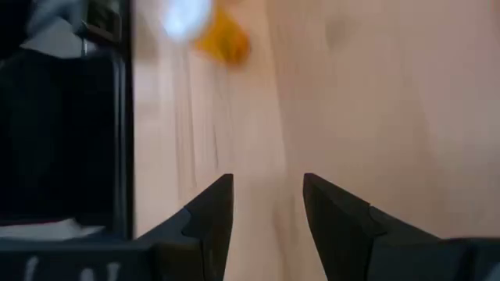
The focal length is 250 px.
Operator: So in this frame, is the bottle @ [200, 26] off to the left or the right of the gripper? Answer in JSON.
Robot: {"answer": "left"}
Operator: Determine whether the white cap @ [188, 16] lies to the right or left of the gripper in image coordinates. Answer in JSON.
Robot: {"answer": "left"}
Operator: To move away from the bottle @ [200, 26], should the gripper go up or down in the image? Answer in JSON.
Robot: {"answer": "down"}
